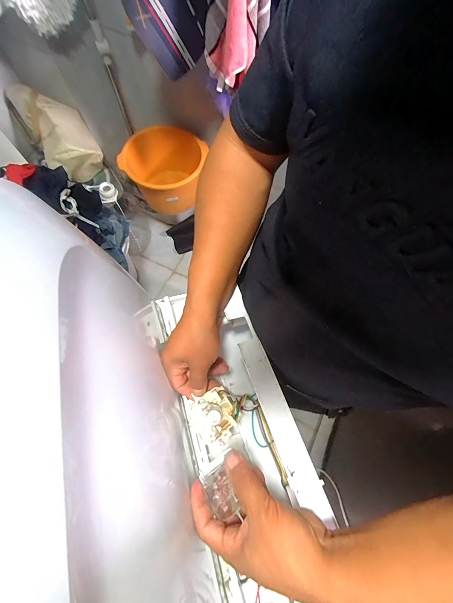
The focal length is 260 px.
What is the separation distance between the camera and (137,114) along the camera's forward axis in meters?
0.949

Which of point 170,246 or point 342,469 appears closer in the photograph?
point 342,469

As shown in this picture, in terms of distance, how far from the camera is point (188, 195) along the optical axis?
112.0cm

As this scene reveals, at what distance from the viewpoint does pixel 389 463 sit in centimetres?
102.9

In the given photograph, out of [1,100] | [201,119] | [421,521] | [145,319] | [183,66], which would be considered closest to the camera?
[421,521]

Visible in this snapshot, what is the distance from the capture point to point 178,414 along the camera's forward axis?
40.0 cm

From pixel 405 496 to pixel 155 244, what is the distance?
146.3 centimetres

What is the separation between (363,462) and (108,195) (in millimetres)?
1465

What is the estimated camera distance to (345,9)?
20.1 centimetres

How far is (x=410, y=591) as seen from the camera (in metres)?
0.187

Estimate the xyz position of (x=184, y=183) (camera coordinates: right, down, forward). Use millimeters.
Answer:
(-164, -463, 1034)

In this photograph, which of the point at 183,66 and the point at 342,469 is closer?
the point at 183,66

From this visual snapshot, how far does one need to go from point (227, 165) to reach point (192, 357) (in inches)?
9.41

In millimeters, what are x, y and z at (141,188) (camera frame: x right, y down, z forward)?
(-334, -448, 1041)

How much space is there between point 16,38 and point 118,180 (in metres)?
0.500

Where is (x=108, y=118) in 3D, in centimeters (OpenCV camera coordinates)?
(-46.1, -71.5, 102.8)

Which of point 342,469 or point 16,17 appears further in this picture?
point 342,469

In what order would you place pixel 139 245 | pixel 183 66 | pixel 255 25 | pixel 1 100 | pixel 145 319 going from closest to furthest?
pixel 145 319, pixel 255 25, pixel 183 66, pixel 1 100, pixel 139 245

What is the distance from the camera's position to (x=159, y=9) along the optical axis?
57.7 cm

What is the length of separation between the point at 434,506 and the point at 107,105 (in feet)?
4.489

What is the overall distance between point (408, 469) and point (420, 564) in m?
1.055

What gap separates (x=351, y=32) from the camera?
20.9 cm

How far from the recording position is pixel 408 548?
8.05 inches
